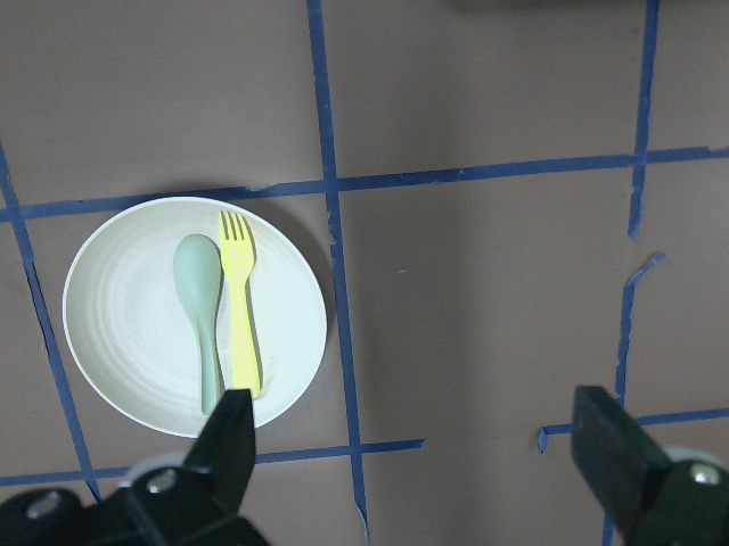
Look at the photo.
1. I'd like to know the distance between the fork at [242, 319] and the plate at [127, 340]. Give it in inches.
Straight line: 4.0 in.
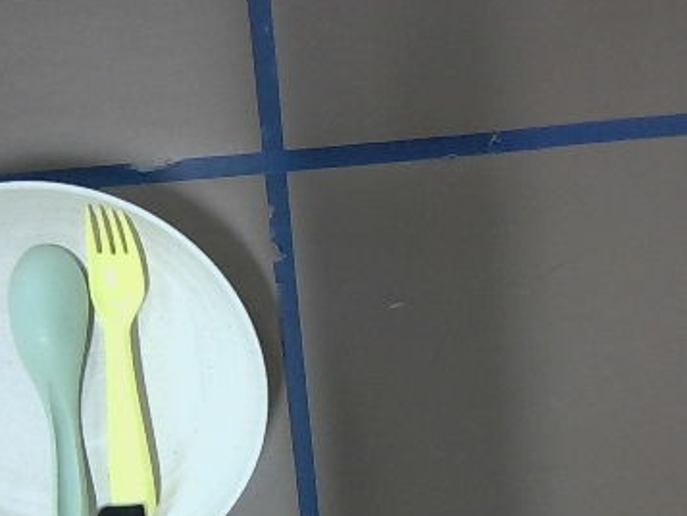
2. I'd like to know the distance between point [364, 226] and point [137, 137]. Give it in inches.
Straight line: 4.3 in.
